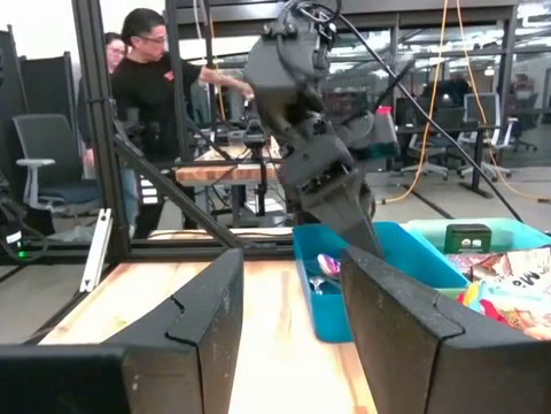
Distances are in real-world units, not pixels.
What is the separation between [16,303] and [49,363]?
9.100ft

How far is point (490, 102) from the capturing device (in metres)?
4.194

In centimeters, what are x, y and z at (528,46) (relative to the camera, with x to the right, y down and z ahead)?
(283.9, -179.7, 422.3)

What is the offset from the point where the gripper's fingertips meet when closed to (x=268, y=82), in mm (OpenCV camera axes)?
(-14, -128, 222)

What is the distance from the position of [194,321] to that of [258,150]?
1.594 metres

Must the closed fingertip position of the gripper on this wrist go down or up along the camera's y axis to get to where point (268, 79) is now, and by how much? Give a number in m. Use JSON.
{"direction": "up", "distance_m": 0.131}

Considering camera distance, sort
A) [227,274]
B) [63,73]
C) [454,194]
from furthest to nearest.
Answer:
[454,194] > [63,73] > [227,274]

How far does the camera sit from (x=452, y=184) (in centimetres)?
437.1

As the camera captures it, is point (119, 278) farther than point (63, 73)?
No

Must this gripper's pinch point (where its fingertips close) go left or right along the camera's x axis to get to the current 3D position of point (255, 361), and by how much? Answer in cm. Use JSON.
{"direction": "left", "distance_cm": 3.0}

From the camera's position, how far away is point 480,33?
4167mm

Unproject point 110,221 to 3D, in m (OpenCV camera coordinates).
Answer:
(-0.299, 0.026, 0.667)

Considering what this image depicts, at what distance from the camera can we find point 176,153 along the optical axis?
1.928 m

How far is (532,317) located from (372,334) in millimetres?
270

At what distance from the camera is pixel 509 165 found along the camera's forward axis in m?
4.551

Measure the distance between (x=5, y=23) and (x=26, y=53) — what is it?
27.0 centimetres

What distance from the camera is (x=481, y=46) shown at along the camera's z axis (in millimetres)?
4200

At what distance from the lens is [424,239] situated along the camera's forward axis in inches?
22.53

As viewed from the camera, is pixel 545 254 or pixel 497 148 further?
pixel 497 148

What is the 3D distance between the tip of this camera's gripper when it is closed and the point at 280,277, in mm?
521

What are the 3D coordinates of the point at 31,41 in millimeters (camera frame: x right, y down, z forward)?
(-2215, -1494, 3278)

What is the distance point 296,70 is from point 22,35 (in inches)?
156.36

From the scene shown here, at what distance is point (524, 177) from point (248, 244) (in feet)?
15.424

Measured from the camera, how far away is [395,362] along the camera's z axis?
0.075 m

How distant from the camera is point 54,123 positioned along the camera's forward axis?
10.221 ft

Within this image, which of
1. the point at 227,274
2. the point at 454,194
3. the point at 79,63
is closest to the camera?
the point at 227,274

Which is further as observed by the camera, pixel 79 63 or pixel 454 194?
pixel 454 194
